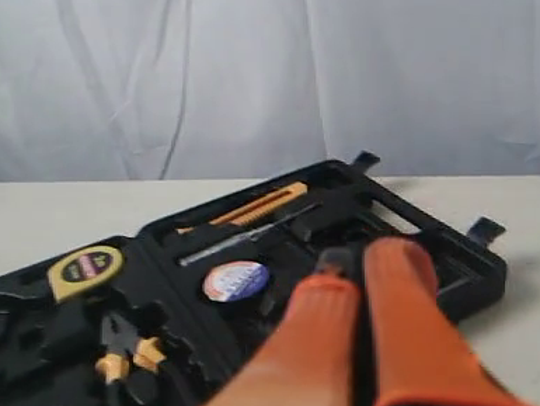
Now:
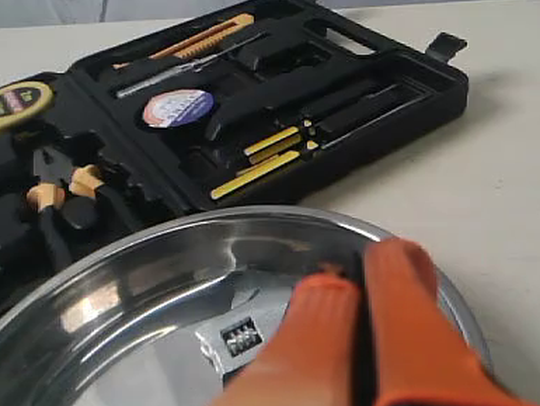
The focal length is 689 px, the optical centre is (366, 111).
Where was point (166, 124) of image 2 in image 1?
[224, 298]
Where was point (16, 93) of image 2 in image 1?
[89, 257]
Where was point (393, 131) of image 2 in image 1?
hidden
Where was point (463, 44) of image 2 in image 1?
[502, 229]
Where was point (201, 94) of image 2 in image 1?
[257, 267]
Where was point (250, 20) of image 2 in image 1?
[303, 189]
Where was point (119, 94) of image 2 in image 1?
[183, 262]
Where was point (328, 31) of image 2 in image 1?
[375, 204]
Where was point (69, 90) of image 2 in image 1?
[137, 256]
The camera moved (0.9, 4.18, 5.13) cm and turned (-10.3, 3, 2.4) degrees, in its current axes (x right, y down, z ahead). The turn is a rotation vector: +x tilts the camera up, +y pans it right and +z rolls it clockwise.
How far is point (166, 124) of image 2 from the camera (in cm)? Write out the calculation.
Same point in image 1: (224, 298)
Lens distortion: small
Corrected for the turn = (224, 298) rotated by (10.3, -3, -2.4) degrees = (196, 178)
Parallax in y = 178 - 124 = 54 px
Pixels from centre = 178 - 111 = 67 px
Depth = (focal length * move down - pixels from centre * move ahead) / parallax = (689 * 4.18 - 67 * 5.13) / 54 = (2880.02 - 343.71) / 54 = 2536.31 / 54 = 47.0 cm
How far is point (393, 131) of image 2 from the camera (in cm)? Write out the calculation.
Same point in image 1: hidden, so can't triangulate
Estimated depth: about 47.6 cm
